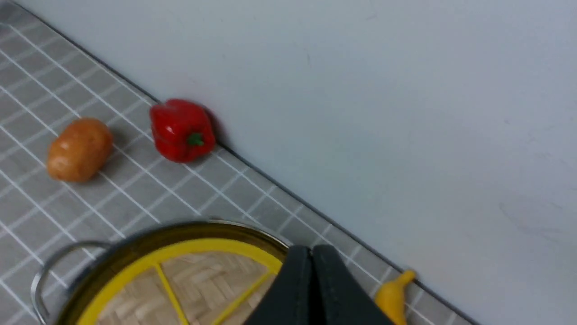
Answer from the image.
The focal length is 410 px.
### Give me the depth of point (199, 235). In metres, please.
0.446 m

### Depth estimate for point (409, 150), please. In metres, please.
0.378 m

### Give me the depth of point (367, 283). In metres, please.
0.510 m

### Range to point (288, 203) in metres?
0.574 m

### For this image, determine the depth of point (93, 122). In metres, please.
0.539 m

